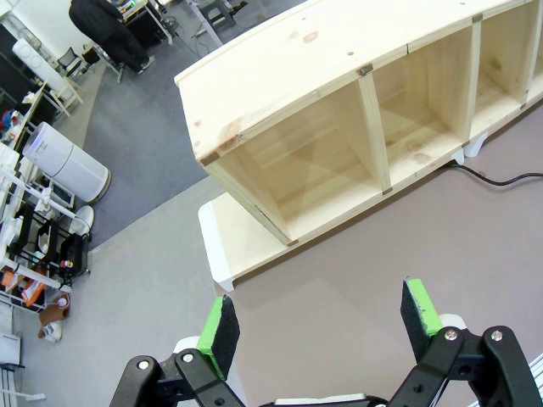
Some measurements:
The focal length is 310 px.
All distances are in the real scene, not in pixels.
Euclidean point column 335, row 317–point column 89, row 211: 2.61 m
closest to lens, point column 89, row 211 or point column 54, row 67: Point column 89, row 211
point column 16, row 199 to point column 54, row 67 straight line: 3.89 m
point column 12, row 134 range from camera: 2.96 m
line length point column 12, row 134 to point column 171, row 226: 3.17 m
point column 171, row 226 z distance from camera: 1.98 m
depth of point column 16, row 199: 1.82 m
